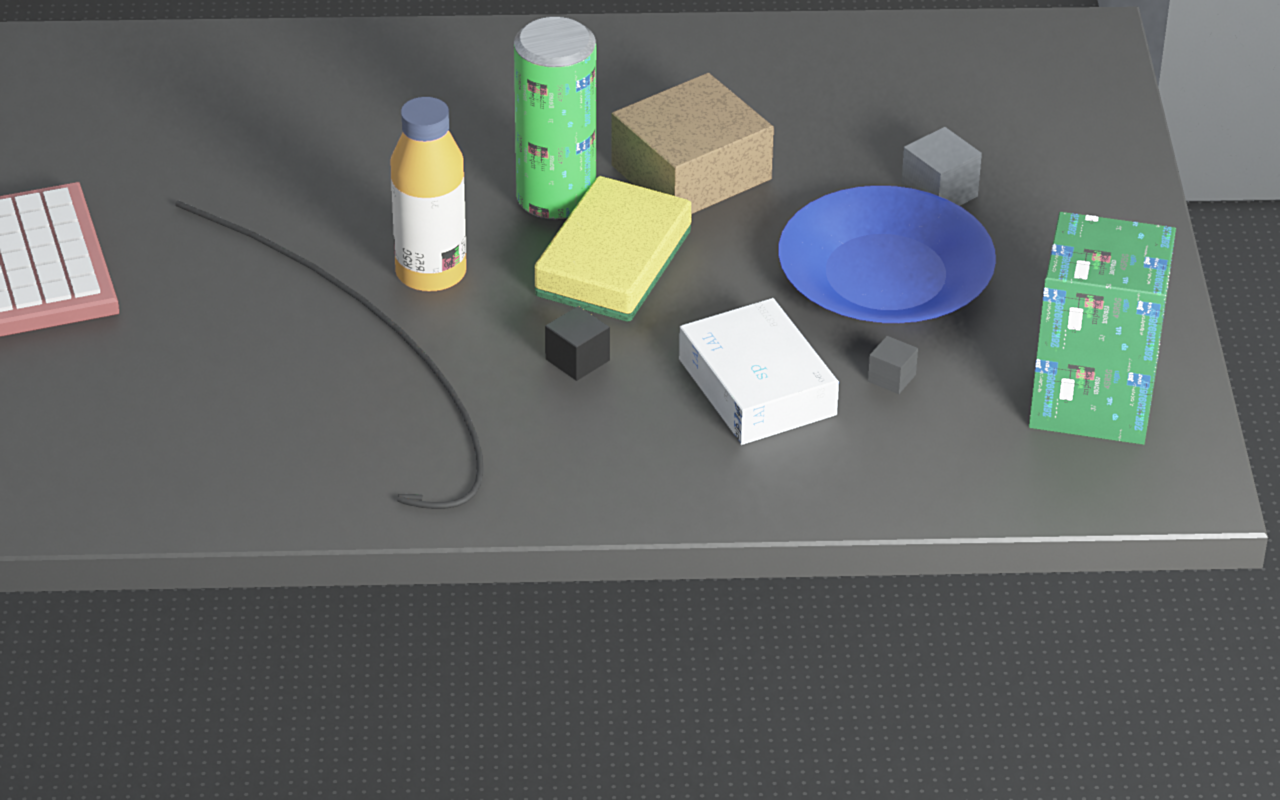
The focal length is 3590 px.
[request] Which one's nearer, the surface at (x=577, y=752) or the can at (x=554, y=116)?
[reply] The can at (x=554, y=116).
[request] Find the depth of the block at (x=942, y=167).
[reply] Approximately 2.39 m.
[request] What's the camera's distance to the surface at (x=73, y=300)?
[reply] Approximately 2.31 m.
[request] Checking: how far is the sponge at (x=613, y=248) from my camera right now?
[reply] Approximately 2.34 m.
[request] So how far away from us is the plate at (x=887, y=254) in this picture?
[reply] Approximately 2.37 m.
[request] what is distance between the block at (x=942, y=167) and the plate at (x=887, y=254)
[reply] Approximately 0.07 m.
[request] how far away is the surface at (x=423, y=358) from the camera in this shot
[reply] Approximately 2.29 m.
